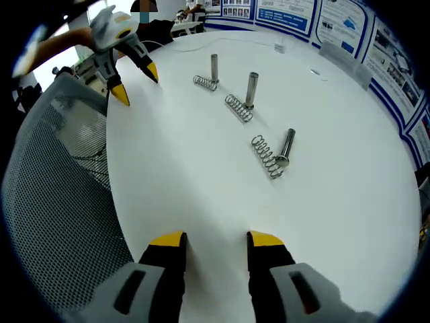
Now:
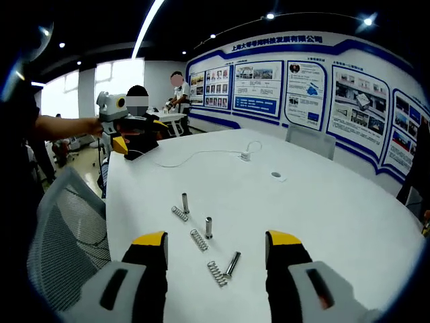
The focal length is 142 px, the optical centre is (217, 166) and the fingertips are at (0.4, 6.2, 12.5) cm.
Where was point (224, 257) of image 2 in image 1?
[274, 135]
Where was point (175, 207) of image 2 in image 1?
[197, 77]
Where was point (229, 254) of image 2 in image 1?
[279, 132]
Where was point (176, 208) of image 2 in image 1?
[199, 77]
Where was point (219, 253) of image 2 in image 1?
[265, 129]
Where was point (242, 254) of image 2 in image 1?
[296, 135]
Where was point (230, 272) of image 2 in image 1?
[286, 154]
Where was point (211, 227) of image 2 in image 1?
[256, 88]
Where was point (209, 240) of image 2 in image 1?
[251, 111]
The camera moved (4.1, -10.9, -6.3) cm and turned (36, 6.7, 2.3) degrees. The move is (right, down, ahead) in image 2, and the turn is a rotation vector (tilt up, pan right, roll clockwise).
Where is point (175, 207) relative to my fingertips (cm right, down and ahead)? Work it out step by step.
In image 1: (197, 77)
Lens distortion: too large to triangulate
Depth ≈ 33.9 cm
Right of the camera ≈ -10.8 cm
Down from the camera ≈ 10.5 cm
From the fingertips = (right, down, depth) - fingertips = (-10.8, 10.5, 33.9) - (0.4, 6.2, 12.5) = (-11.2, 4.3, 21.4) cm
Would closing now pinch that exact spot? no
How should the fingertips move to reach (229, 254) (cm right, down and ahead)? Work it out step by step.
In image 1: (279, 132)
Lens distortion: too large to triangulate
Depth ≈ 24.2 cm
Right of the camera ≈ 2.4 cm
Down from the camera ≈ 17.4 cm
From the fingertips = (right, down, depth) - fingertips = (2.4, 17.4, 24.2) - (0.4, 6.2, 12.5) = (2.0, 11.2, 11.7) cm
Would closing now pinch that exact spot? no
